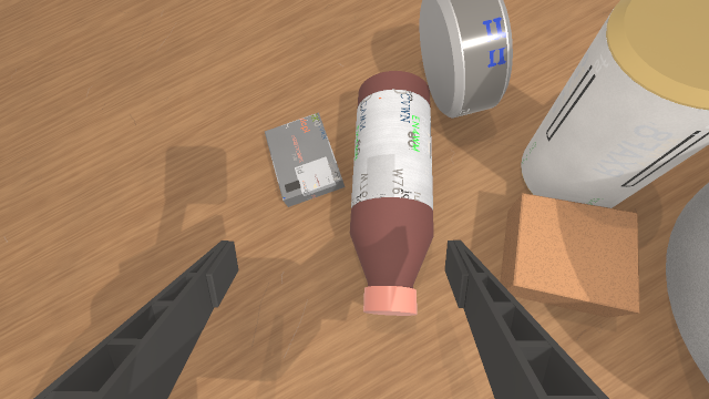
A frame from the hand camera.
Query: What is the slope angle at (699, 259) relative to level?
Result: 80°
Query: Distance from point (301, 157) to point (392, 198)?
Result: 4 in
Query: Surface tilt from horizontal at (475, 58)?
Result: 50°
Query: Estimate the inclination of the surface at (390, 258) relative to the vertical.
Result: 67°
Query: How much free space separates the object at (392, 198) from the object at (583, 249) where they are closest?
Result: 2 in
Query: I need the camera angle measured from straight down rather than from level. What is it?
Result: 23°
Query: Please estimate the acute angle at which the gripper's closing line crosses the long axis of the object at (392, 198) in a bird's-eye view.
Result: 87°
